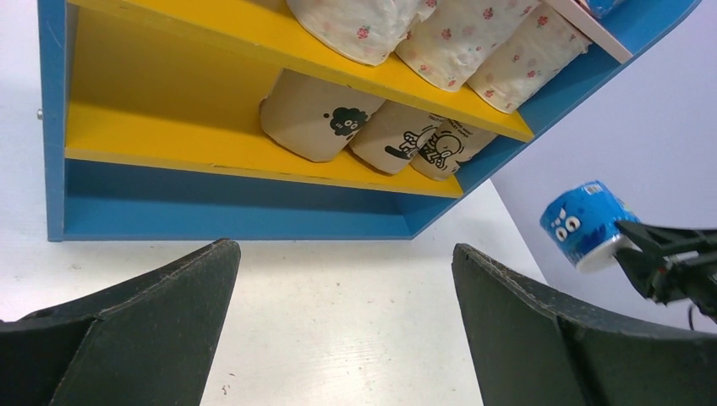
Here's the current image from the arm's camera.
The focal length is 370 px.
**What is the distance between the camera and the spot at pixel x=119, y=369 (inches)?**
3.0 in

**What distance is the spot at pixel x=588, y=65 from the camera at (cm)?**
42.7 cm

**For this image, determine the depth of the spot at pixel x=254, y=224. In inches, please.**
19.4 in

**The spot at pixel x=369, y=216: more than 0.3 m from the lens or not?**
Yep

